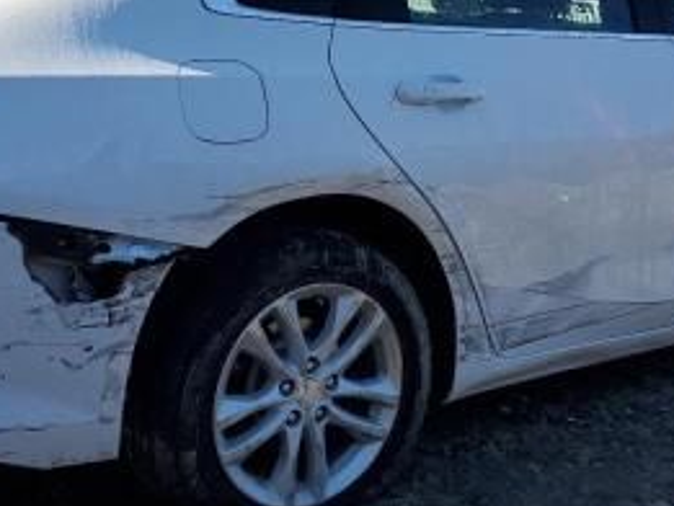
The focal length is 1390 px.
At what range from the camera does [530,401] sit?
4259 mm

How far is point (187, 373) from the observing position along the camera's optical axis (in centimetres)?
304

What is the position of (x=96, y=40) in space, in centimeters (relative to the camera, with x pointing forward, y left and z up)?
(296, 51, 45)

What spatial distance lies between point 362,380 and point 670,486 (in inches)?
35.4

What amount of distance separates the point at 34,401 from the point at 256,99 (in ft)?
2.65

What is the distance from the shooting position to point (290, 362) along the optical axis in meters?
3.26

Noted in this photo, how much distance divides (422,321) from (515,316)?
32cm

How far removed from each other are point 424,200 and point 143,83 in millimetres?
775

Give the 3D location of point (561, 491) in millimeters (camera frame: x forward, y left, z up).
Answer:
(3615, -584, -619)

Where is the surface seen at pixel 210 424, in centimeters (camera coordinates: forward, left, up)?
(312, 28, -38)

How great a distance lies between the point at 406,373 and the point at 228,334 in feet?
1.84

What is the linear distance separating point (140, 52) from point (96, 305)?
0.55m

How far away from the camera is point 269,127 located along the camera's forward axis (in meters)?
3.08

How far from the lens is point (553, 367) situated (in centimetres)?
379

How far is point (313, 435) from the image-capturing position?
334cm

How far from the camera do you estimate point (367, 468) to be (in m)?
3.44

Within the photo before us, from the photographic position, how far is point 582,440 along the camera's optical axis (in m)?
3.96

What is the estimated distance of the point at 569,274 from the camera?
12.1ft
